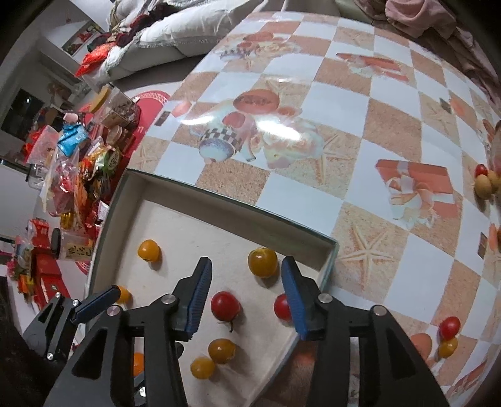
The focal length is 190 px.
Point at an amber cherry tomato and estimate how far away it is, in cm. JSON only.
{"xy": [263, 262], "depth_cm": 13.1}
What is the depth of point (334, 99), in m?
0.159
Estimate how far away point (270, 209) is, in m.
0.157
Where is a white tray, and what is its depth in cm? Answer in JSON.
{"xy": [192, 222], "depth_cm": 17.2}
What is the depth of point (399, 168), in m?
0.127
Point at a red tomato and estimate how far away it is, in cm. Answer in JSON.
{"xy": [281, 307], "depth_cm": 12.0}
